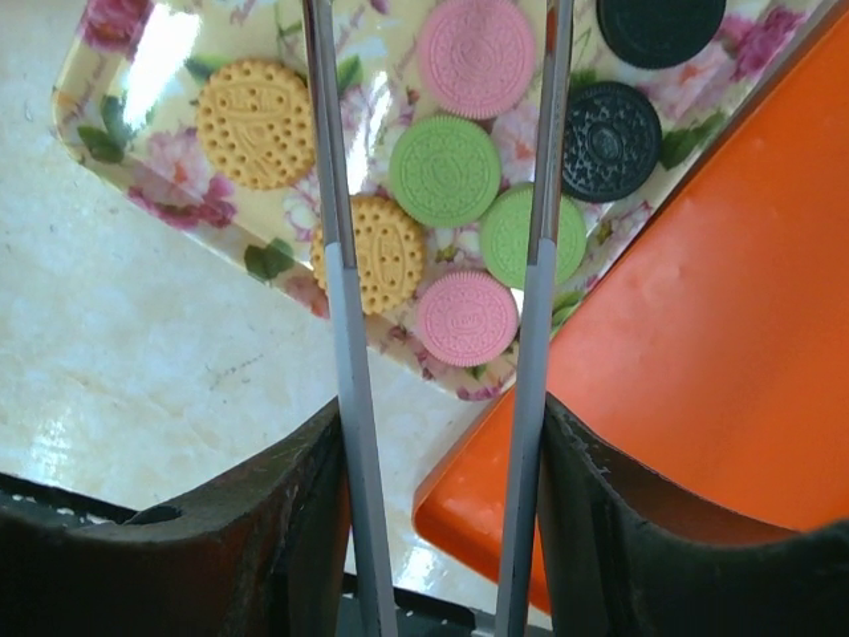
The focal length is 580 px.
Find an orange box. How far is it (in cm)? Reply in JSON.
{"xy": [787, 354], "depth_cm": 26.8}
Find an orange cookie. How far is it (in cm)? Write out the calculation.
Pixel: (252, 106)
Edge pixels: (247, 59), (262, 189)
Apparent size = sqrt((262 - 247)**2 + (189 - 59)**2) = 131 px
Physical size ~ 4.7 cm
Distance from the camera = focal length * physical size / apparent size = 580 * 4.7 / 131 = 20.8 cm
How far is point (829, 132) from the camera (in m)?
0.23
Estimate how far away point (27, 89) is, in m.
0.23
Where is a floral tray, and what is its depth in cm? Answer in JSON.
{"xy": [150, 47], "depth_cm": 21.8}
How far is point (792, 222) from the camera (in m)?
0.25
